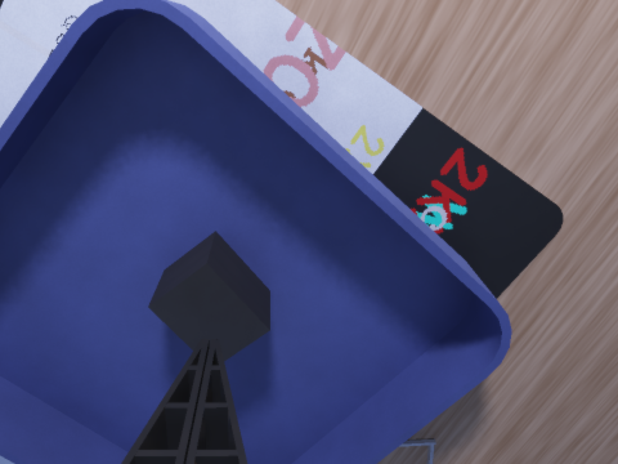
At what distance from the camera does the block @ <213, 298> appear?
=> 8.2 inches
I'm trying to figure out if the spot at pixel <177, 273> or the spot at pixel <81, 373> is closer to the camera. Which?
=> the spot at pixel <177, 273>
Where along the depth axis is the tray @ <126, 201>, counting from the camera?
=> 8.9 inches
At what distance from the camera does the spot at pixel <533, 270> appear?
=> 10.2 inches
